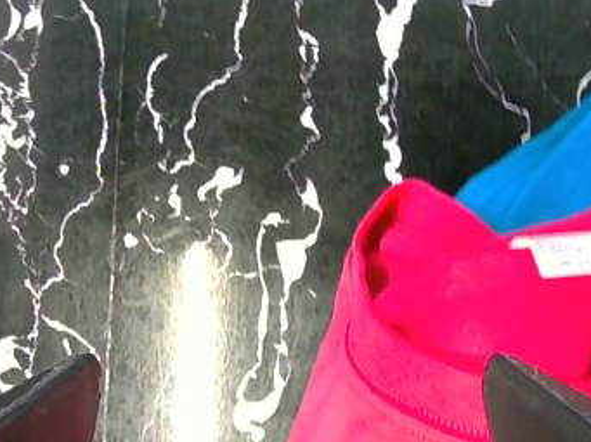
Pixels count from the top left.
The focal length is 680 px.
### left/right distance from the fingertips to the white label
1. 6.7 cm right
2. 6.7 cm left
1.

